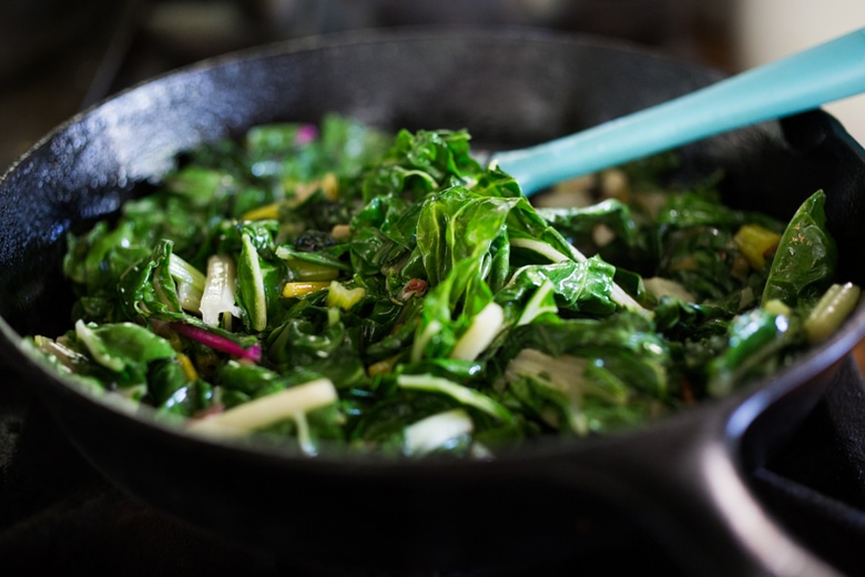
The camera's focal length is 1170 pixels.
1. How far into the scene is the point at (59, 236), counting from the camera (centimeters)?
39.0
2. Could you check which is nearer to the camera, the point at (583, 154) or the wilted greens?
wilted greens
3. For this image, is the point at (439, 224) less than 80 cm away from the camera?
Yes.
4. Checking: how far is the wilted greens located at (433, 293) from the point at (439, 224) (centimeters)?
3.2
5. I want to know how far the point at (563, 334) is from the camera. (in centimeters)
31.0
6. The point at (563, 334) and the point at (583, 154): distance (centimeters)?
10.8
